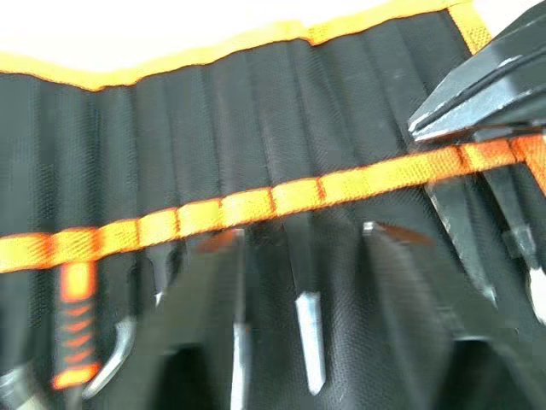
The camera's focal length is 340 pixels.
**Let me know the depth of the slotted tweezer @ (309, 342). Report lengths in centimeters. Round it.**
10 centimeters.

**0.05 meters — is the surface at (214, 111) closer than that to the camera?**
Nope.

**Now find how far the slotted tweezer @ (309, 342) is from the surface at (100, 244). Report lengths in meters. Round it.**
0.08 meters.

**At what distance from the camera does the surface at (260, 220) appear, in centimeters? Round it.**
11 centimeters.

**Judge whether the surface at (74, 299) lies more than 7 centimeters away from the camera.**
Yep.

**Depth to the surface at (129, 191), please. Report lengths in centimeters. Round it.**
12 centimeters.

